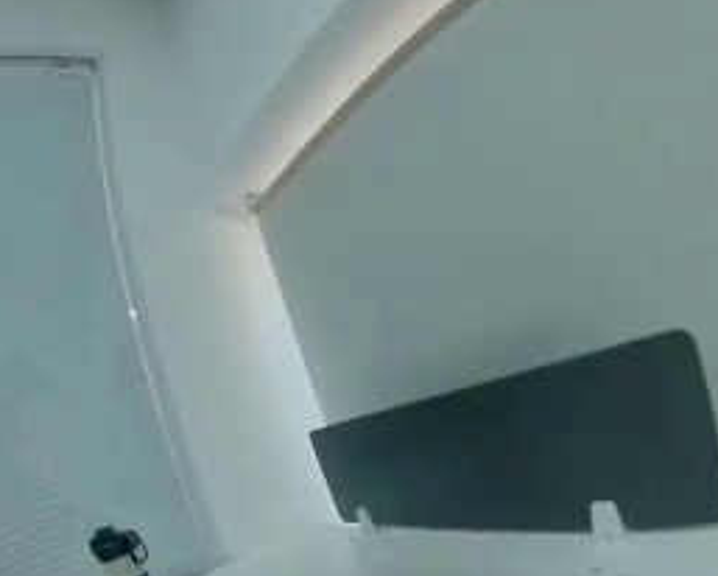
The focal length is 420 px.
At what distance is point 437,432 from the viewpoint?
2.122 feet

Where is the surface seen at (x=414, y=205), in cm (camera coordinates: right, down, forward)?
(11.3, -17.1, 87.4)

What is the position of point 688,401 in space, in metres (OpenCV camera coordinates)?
(0.362, 0.109, 0.371)

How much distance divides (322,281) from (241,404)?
408 mm

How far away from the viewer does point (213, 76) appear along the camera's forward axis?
4.002 ft

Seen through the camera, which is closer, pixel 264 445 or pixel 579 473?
pixel 579 473

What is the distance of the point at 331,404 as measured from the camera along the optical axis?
115.4 centimetres

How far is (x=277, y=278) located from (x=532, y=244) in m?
0.806

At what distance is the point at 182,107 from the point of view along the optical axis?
1.399m

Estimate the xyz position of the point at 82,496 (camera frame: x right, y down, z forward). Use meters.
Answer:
(-0.656, 0.446, 0.810)

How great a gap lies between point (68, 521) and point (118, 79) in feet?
4.309

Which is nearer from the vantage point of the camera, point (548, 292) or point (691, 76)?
point (691, 76)

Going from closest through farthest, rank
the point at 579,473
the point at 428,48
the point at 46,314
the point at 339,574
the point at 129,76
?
the point at 579,473 < the point at 339,574 < the point at 428,48 < the point at 46,314 < the point at 129,76

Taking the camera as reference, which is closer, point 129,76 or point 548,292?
point 548,292

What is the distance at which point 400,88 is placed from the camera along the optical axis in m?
0.881

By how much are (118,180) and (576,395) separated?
127.4 centimetres

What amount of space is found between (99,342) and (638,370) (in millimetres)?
1135

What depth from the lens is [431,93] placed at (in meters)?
0.825

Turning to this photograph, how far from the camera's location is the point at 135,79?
133.2 centimetres

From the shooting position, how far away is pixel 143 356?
3.419 ft

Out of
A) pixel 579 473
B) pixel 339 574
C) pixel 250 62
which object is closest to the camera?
pixel 579 473

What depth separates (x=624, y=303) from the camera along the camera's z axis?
1.880 ft

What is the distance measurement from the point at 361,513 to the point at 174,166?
1.146 m
